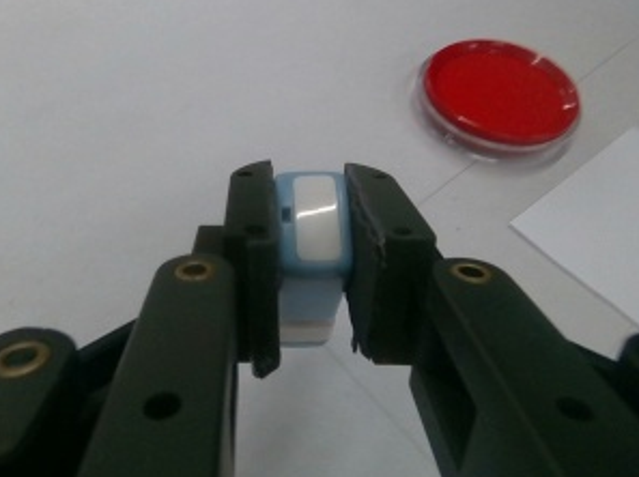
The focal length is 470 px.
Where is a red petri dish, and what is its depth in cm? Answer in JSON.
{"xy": [502, 95], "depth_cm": 23.1}
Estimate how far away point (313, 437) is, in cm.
15.5
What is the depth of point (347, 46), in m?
0.268
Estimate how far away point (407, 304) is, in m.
0.088
